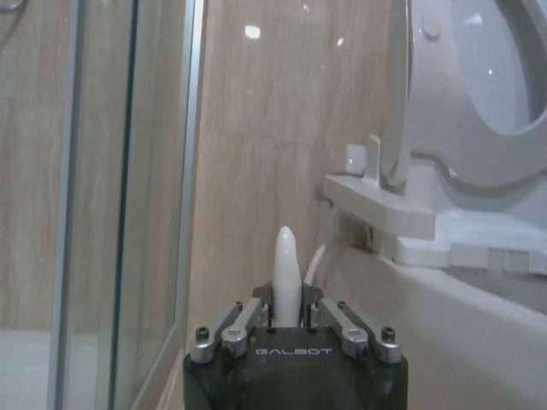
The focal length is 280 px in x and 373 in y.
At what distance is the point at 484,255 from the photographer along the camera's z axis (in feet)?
1.557

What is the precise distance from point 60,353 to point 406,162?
527 millimetres

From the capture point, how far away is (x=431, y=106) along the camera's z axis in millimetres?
472

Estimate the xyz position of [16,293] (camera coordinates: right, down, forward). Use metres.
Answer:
(-0.629, 0.157, 0.680)

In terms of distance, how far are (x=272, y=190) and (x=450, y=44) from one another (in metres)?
0.449

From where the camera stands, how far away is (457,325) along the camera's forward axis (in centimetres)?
32.8

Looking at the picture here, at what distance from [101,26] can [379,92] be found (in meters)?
0.718

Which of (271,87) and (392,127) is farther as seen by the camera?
(271,87)

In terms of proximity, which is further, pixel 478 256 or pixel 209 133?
pixel 209 133

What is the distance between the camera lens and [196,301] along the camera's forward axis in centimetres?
69.3

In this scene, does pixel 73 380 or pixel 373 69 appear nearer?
pixel 73 380

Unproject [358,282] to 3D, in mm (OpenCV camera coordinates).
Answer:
(163, 106, 523)

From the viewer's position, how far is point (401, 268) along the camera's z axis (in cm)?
43.3

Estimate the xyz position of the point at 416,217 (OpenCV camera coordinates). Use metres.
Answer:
(0.166, 0.008, 0.315)

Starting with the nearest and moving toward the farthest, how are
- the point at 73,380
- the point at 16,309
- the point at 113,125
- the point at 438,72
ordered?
the point at 73,380
the point at 113,125
the point at 438,72
the point at 16,309

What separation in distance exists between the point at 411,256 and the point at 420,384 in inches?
5.64

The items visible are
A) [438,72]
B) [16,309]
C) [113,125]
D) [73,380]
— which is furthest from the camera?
[16,309]

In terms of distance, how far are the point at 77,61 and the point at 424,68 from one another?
1.638 feet

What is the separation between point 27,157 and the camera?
0.689 m

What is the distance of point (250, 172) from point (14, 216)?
58.7cm

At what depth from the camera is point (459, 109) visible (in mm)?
475

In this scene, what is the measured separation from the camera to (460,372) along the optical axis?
0.319m

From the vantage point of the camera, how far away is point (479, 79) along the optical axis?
0.551 metres
